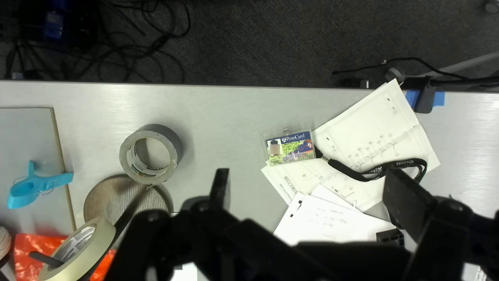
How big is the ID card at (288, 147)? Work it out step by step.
True size ≈ 8.8 cm
Endpoints: (267, 151), (313, 144)
Apparent size = sqrt((313 - 267)^2 + (151 - 144)^2) = 47 px
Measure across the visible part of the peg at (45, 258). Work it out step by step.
True size ≈ 4.2 cm
Endpoints: (30, 252), (60, 265)
Apparent size = sqrt((60 - 30)^2 + (265 - 252)^2) = 33 px
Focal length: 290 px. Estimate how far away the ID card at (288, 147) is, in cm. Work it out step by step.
Distance = focal length * true size / apparent size = 290 * 8.8 / 47 = 54.3 cm
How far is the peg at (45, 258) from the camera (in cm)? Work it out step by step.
Distance = focal length * true size / apparent size = 290 * 4.2 / 33 = 36.9 cm
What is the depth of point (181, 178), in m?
0.577
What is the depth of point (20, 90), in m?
0.521
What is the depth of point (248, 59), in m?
1.262
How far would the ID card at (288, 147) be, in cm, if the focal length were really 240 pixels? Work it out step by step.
Distance = focal length * true size / apparent size = 240 * 8.8 / 47 = 44.9 cm
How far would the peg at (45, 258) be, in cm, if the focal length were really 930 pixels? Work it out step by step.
Distance = focal length * true size / apparent size = 930 * 4.2 / 33 = 118.4 cm
